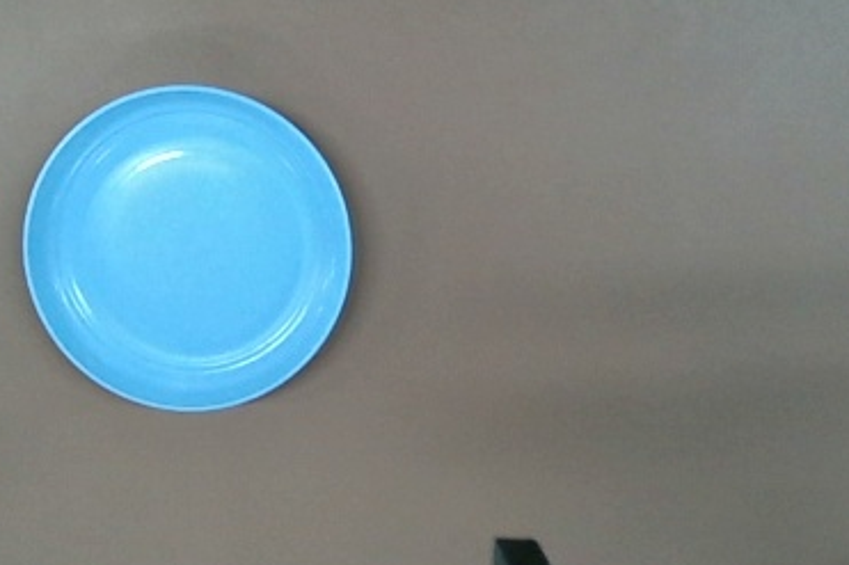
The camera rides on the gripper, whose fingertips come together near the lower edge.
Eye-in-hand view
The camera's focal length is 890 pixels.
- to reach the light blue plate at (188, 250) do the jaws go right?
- No
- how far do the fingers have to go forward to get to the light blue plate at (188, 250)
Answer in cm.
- Around 39 cm to go.
